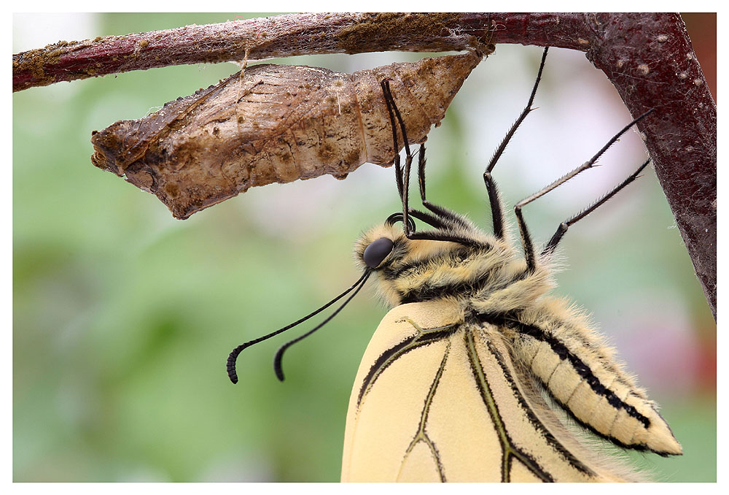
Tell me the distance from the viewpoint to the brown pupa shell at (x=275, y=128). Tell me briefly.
Estimated at 5.8 cm.

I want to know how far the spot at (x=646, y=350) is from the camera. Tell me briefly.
Looks like 8.1 cm.

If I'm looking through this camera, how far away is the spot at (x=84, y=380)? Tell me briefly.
Close to 7.9 cm.

